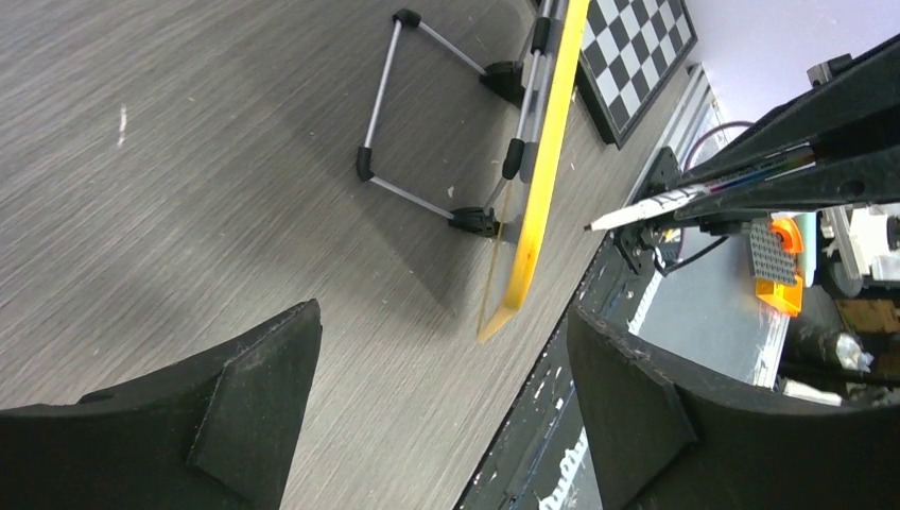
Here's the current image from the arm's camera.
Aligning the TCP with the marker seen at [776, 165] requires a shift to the right.
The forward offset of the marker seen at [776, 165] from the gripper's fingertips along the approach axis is 4.0 inches.
